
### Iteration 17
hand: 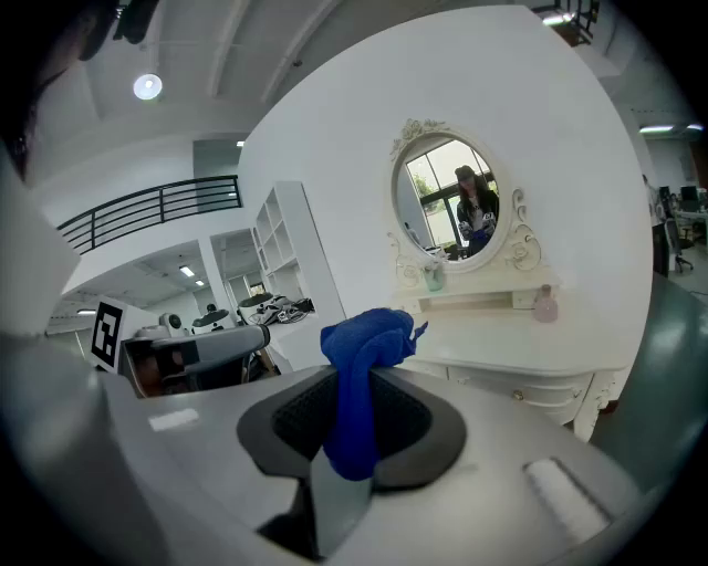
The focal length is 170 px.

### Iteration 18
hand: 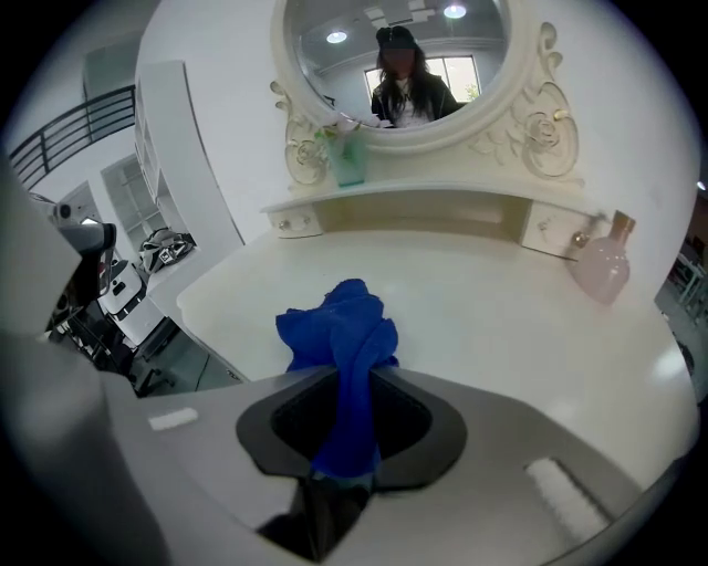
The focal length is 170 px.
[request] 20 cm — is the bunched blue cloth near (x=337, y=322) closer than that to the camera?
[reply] Yes
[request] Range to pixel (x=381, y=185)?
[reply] 25.7 cm
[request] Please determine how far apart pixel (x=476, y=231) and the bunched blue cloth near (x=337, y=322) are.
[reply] 29.1 cm
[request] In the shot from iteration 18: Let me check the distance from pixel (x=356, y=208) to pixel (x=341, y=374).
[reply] 38.4 cm
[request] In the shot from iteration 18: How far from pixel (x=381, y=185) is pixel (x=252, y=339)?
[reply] 29.5 cm
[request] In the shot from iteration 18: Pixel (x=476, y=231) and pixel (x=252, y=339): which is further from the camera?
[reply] Pixel (x=476, y=231)
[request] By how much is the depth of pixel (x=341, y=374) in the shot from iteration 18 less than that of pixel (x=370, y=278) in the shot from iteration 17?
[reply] 100.3 cm
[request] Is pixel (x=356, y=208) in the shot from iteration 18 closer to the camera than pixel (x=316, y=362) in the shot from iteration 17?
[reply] Yes
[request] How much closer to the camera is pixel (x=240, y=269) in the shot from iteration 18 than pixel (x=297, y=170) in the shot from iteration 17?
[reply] 93.5 cm
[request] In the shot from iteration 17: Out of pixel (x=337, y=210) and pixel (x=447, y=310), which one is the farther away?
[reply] Pixel (x=337, y=210)
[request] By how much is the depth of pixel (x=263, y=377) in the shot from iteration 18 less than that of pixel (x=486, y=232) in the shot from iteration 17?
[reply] 43.2 cm
